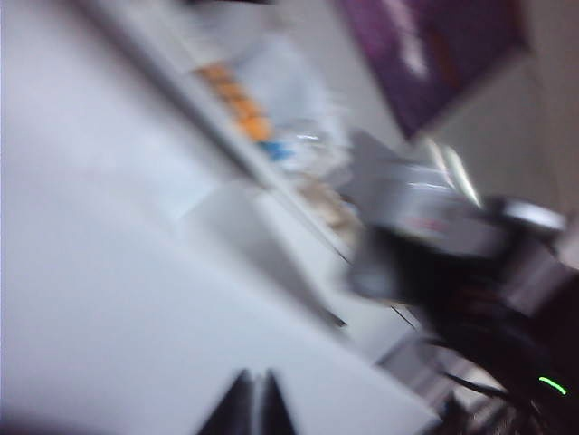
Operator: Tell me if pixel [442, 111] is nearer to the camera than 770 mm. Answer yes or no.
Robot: No.
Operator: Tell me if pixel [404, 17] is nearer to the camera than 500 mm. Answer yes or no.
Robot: No.
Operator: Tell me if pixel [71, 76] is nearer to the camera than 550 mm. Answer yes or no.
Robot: Yes.
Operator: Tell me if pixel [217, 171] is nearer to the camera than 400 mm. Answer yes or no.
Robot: No.
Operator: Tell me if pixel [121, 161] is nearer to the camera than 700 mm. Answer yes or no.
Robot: Yes.
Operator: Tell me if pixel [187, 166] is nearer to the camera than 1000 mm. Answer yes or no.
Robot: Yes.
